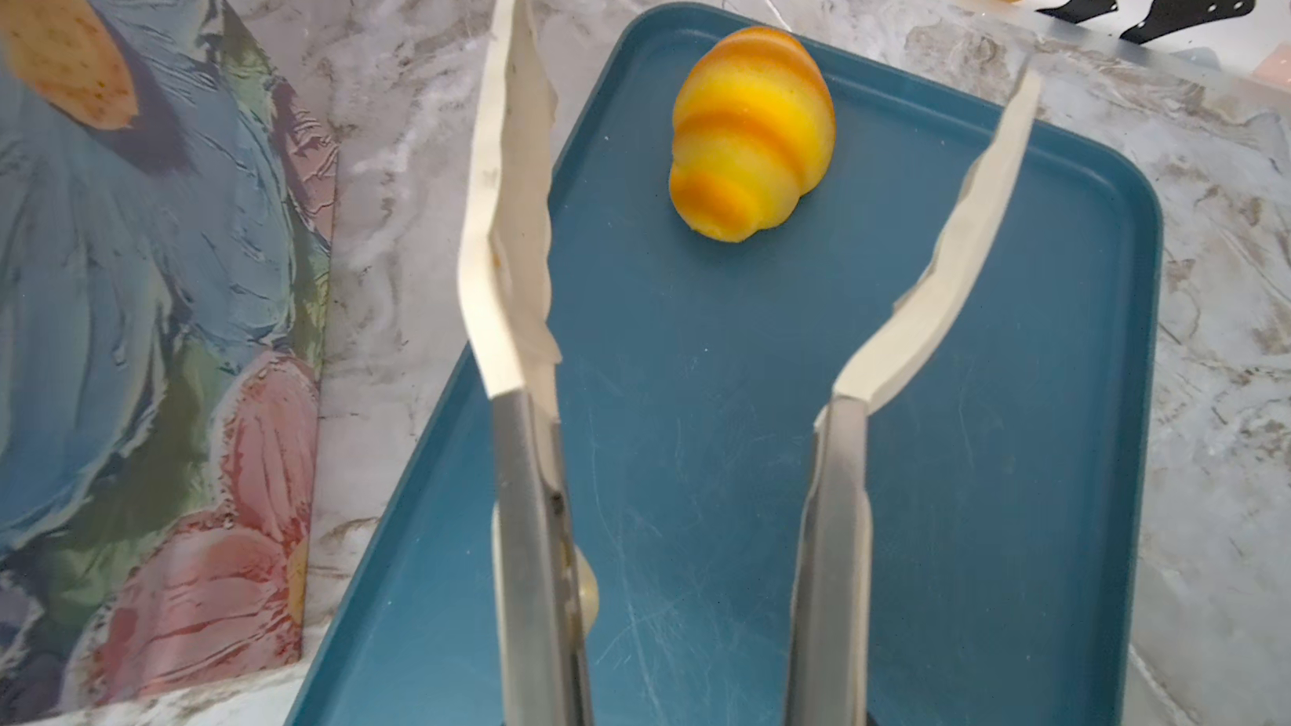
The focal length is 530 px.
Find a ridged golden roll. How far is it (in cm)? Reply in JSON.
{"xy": [755, 117], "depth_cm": 20.4}
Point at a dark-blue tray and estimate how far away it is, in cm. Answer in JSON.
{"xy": [708, 336], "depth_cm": 22.1}
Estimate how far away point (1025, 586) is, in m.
0.20
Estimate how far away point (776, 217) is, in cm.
22.3
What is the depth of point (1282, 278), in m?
0.26
